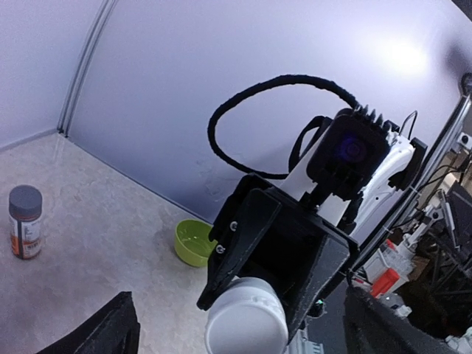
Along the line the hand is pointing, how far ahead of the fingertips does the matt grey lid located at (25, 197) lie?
171 millimetres ahead.
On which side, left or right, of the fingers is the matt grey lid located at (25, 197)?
Confirmed: left.
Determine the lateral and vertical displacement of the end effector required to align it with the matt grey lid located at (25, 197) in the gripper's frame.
It's 287 millimetres left and 57 millimetres down.
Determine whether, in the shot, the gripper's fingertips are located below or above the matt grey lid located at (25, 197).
The gripper's fingertips appear below the matt grey lid located at (25, 197) in the shot.
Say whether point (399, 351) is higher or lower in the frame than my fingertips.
In the frame, point (399, 351) appears lower than the fingertips.
